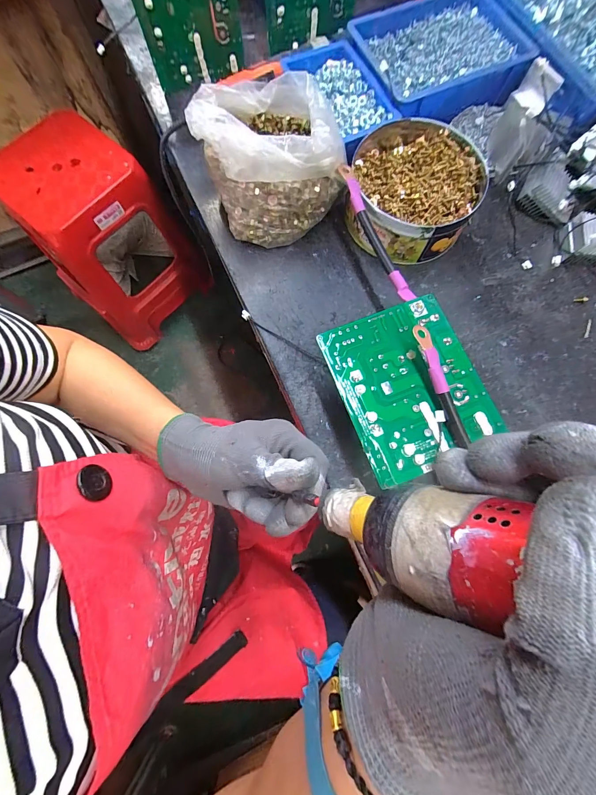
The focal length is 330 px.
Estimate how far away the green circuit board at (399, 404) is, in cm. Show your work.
Edges: (358, 319), (427, 474)
Actual size ≈ 15.4 cm
Apparent size = √((427 - 358)² + (474 - 319)²) = 170 px
Depth = focal length · actual size / apparent size = 330 · 15.4 / 170 = 29.9 cm
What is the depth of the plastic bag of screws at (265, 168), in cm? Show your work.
Edges: (220, 83), (287, 246)
Actual size ≈ 20.2 cm
Apparent size = √((287 - 220)² + (246 - 83)²) = 176 px
Depth = focal length · actual size / apparent size = 330 · 20.2 / 176 = 37.9 cm
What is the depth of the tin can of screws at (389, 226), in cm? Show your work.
Edges: (415, 117), (415, 265)
Actual size ≈ 17.6 cm
Apparent size = 265 - 117 = 148 px
Depth = focal length · actual size / apparent size = 330 · 17.6 / 148 = 39.2 cm
